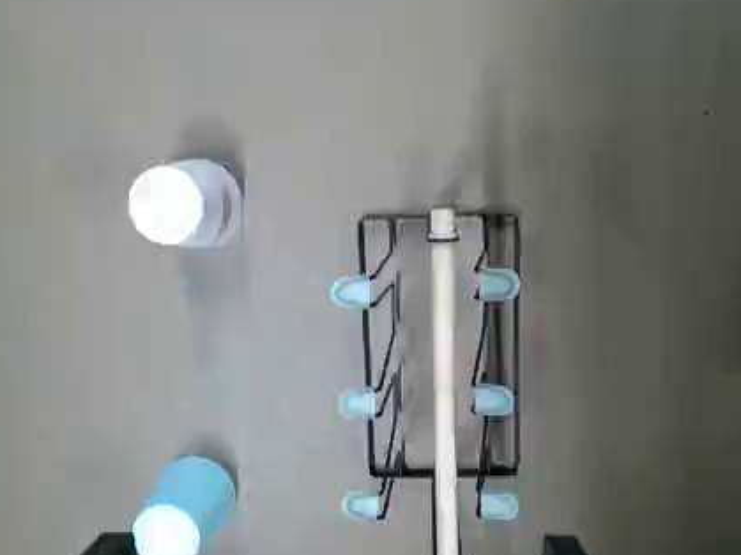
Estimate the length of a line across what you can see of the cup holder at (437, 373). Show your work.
Actual size ≈ 11.5 cm
Opposite edges: (336, 402), (517, 402)
Apparent size = 517 - 336 = 181 px
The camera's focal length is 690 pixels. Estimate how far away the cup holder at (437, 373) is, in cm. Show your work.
Depth = focal length * actual size / apparent size = 690 * 11.5 / 181 = 43.8 cm
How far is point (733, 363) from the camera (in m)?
0.580
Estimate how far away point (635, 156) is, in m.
0.556
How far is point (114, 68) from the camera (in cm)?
56.7
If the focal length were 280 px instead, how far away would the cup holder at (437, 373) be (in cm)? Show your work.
Depth = focal length * actual size / apparent size = 280 * 11.5 / 181 = 17.8 cm
